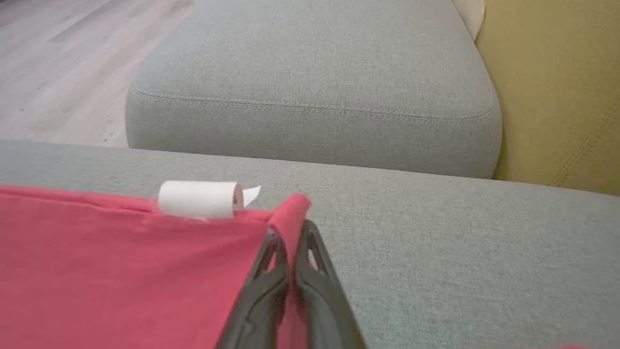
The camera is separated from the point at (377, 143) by 42.9 centimeters.
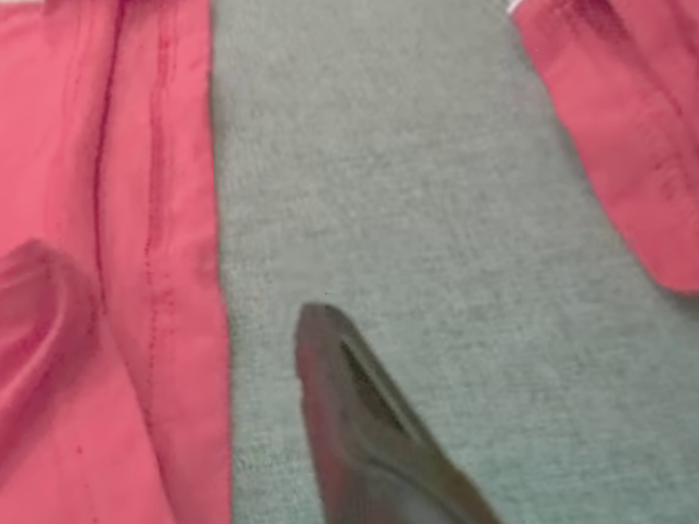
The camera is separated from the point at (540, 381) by 15.9 centimeters.
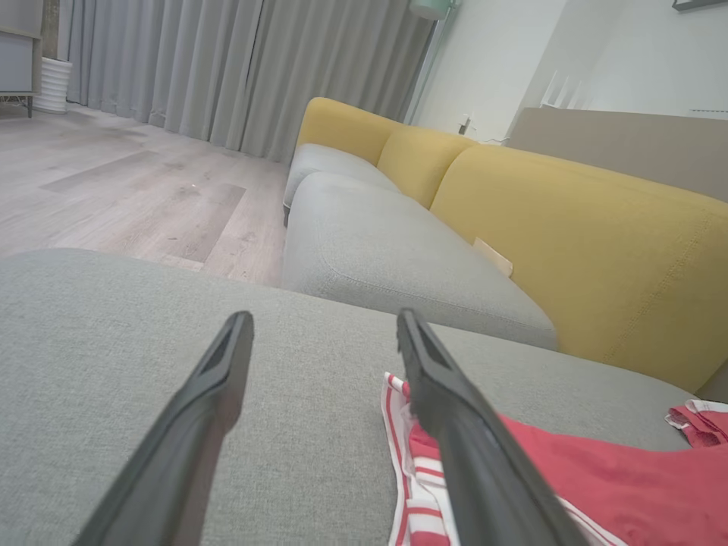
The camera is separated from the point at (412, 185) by 199.2 centimeters.
